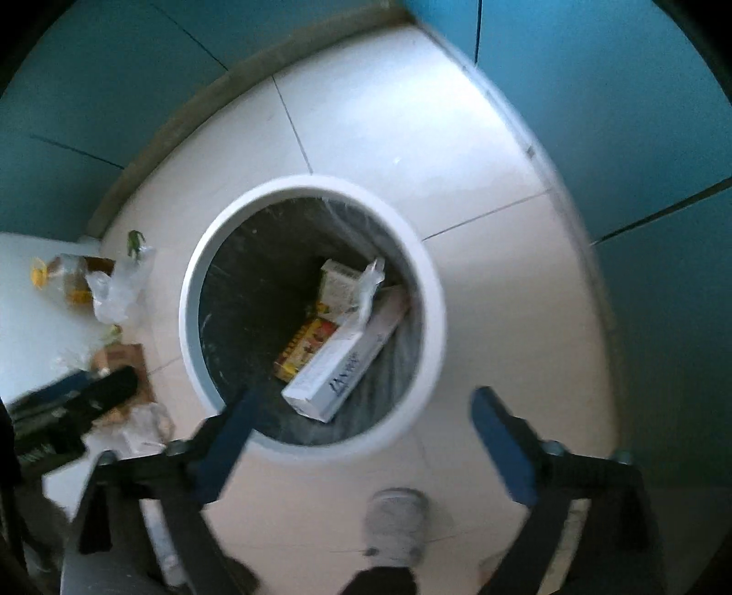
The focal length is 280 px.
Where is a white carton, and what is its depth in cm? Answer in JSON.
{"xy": [321, 387], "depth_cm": 23.3}
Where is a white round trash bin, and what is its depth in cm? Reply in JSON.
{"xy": [252, 275], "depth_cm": 29.1}
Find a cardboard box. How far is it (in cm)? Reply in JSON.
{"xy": [128, 358], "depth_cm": 55.7}
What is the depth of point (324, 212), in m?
0.24
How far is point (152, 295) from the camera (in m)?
0.58
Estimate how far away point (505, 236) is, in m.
0.39
